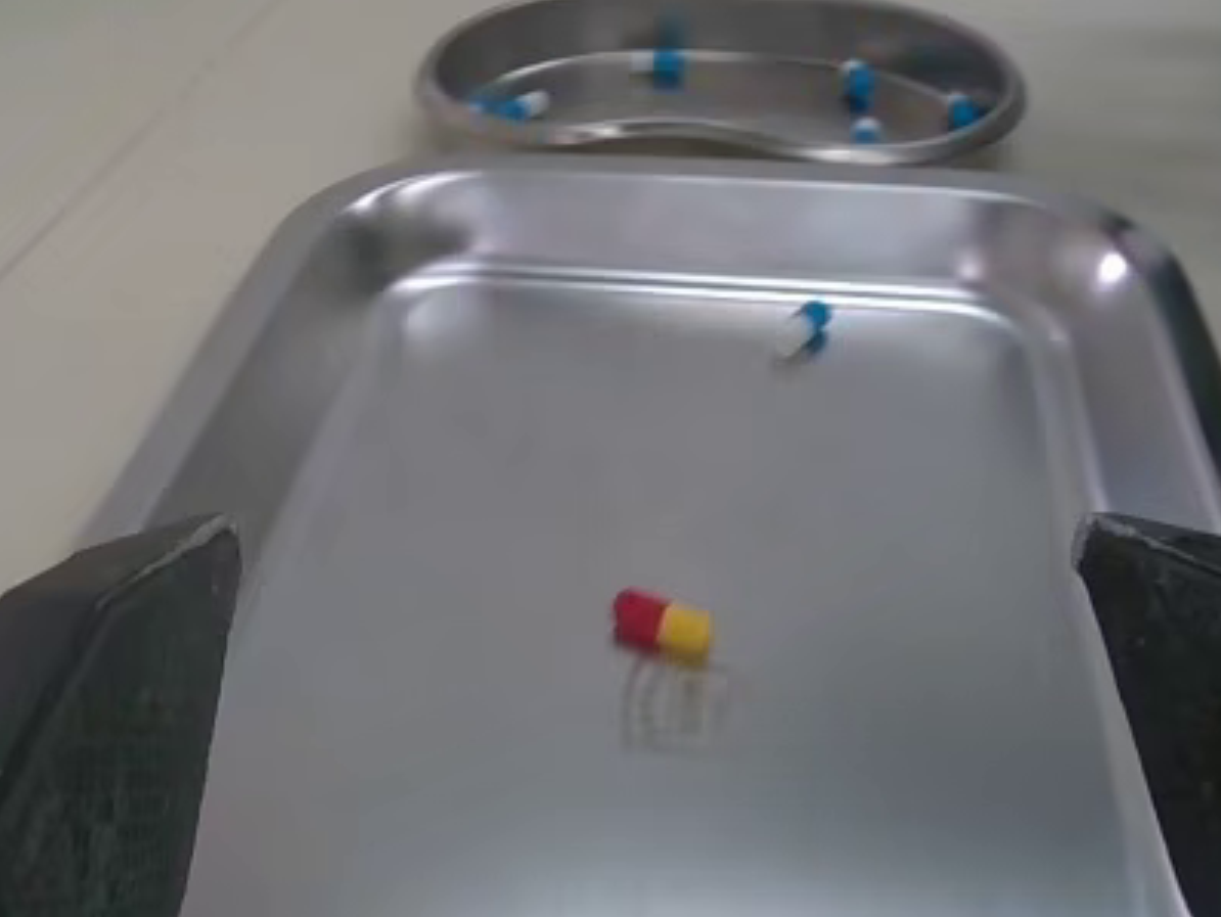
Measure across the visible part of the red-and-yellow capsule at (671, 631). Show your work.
Real size ≈ 1.9 cm
Endpoints: (614, 612), (710, 644)
Size in the image = √((710 − 614)² + (644 − 612)²) = 101 px
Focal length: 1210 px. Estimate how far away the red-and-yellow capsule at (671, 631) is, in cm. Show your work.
Distance from the camera = focal length × real size / size in the image = 1210 × 1.9 / 101 = 22.8 cm
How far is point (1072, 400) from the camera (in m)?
0.272
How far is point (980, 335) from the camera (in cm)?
29.2
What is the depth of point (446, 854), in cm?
19.8
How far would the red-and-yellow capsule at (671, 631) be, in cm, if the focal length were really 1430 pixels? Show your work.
Distance from the camera = focal length × real size / size in the image = 1430 × 1.9 / 101 = 26.9 cm
